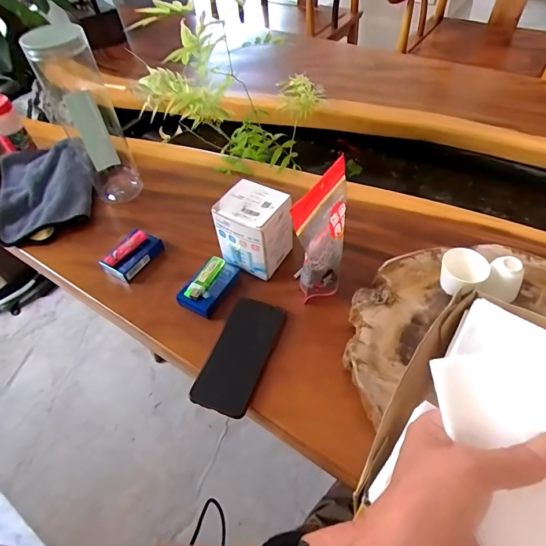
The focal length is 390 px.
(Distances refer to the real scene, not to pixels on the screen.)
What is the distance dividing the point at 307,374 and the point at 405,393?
0.557ft

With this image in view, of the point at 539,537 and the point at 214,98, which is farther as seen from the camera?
the point at 214,98

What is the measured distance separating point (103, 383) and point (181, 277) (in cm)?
86.9

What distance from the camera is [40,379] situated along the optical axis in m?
1.322

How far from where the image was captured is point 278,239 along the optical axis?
22.85 inches

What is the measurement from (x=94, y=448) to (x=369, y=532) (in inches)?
45.43

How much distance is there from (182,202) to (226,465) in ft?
2.540

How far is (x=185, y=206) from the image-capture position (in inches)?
35.80

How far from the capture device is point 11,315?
1.555m

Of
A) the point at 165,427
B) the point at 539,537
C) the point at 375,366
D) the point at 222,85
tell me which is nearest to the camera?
the point at 539,537

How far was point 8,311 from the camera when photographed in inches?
60.02

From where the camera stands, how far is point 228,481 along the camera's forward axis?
112.4 cm

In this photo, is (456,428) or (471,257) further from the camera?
(471,257)

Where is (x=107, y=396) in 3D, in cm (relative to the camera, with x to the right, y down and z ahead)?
(-54.1, 40.3, 127.4)

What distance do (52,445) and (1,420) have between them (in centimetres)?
25.3

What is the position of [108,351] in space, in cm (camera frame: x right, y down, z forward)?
(-59.7, 28.6, 141.6)

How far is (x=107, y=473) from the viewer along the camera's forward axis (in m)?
1.135

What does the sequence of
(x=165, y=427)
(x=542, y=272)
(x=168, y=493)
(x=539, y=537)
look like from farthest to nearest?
(x=165, y=427) → (x=168, y=493) → (x=542, y=272) → (x=539, y=537)

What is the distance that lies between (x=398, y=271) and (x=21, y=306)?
5.092 feet

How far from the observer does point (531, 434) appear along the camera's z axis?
252 mm

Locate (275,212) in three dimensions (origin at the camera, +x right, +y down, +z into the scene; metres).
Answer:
(0.003, -0.084, 0.545)

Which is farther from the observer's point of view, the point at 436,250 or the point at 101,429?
the point at 101,429

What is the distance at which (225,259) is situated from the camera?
61.7 cm
